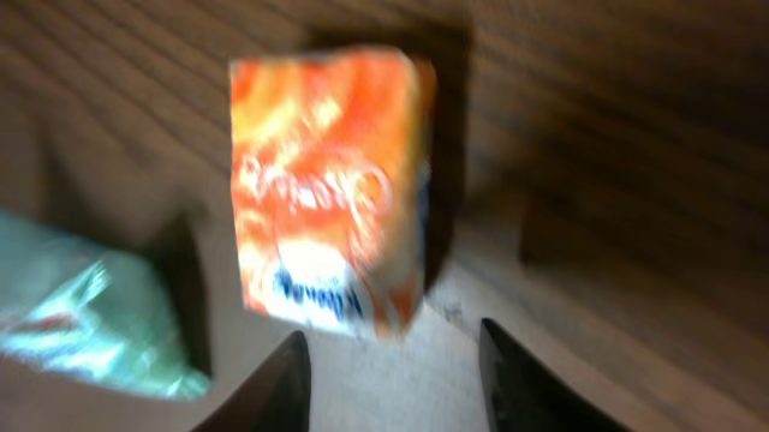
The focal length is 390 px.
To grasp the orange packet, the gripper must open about 2 in.
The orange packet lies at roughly 4 in from the camera.
